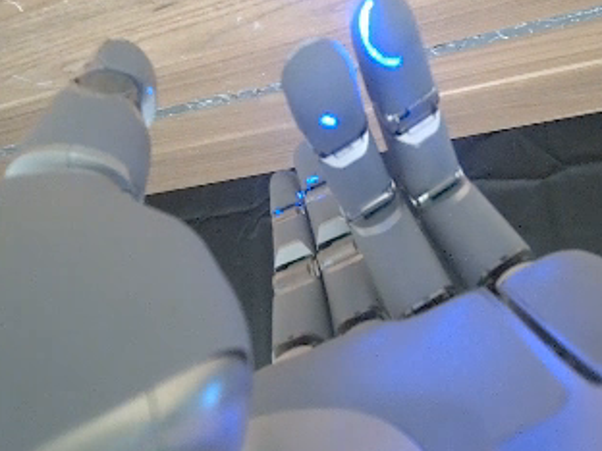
Which is nearer in depth, the surface at [583, 201] or the surface at [504, 85]?
surface at [504, 85]
Please tell me the depth of the surface at [166, 101] as seen from the camera. In meters, please. Number only.
0.414
distance from camera to the surface at [263, 70] in meters? Number only.
0.372
does the camera sit more than 0.91 m from the surface at [164, 95]
No.
Need the farther of the surface at [251, 286] and the surface at [556, 39] from the camera.
surface at [251, 286]
